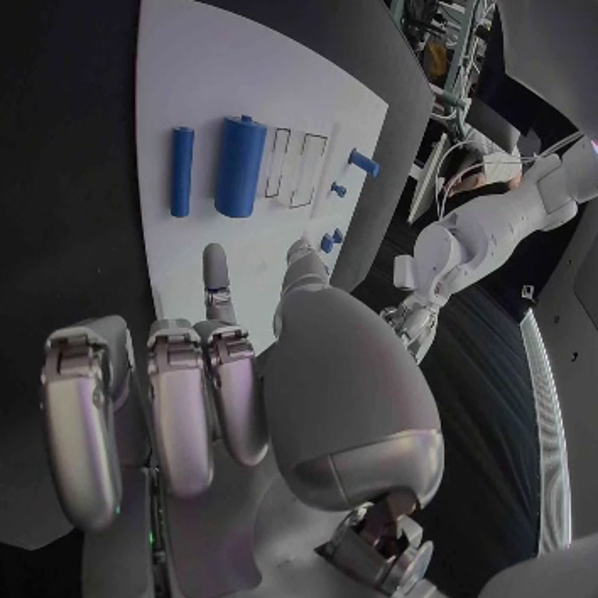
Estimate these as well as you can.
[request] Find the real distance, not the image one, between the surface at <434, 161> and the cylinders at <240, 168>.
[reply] 1718 mm
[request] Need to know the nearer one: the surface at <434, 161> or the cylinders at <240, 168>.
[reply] The cylinders at <240, 168>
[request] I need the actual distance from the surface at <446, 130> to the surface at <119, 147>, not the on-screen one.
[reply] 1902 mm
